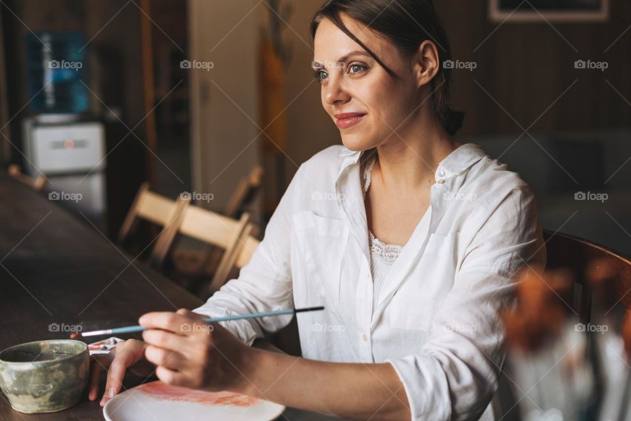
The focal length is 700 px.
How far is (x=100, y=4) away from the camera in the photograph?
4.84 meters

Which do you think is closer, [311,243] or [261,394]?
[261,394]

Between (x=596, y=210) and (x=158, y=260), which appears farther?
(x=596, y=210)

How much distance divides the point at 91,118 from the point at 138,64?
0.56 metres

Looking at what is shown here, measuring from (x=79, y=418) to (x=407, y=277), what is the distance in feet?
1.97

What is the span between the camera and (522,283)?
109cm

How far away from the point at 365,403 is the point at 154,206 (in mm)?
1644

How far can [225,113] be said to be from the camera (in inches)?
222

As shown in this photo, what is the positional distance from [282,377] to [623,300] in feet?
1.83

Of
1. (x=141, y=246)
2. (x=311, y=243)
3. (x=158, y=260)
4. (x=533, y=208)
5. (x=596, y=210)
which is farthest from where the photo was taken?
(x=141, y=246)

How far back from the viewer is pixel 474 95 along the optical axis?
499 centimetres

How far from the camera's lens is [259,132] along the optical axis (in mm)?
5758

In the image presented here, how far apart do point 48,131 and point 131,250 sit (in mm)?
2073

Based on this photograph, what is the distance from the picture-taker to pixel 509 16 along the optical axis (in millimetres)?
4898

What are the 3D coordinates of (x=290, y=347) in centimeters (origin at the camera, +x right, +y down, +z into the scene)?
(-8, 47, 238)

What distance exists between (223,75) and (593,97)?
284 centimetres

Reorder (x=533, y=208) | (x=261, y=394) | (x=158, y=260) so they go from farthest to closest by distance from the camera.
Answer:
1. (x=158, y=260)
2. (x=533, y=208)
3. (x=261, y=394)

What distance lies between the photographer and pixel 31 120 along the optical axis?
4.73 meters

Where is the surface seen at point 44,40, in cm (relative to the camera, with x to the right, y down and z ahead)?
(-184, -115, 474)

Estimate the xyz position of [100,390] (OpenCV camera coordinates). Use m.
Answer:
(-0.32, 0.27, 1.04)

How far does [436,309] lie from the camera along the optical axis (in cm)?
125

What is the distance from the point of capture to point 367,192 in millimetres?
1465

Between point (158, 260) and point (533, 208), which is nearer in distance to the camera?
point (533, 208)
